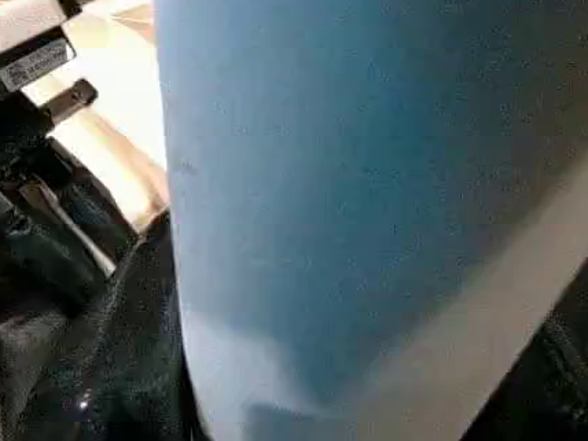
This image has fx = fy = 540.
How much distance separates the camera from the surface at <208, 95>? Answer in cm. Estimated at 4.8 centimetres.
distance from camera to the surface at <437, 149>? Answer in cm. Estimated at 4.4 centimetres.
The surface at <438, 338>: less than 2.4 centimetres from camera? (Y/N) N.
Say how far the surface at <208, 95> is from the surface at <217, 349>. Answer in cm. I'd say 3.3 centimetres.
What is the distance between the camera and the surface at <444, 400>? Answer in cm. Maybe 6.9 centimetres.
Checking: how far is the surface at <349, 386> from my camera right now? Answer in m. Approximately 0.064 metres.
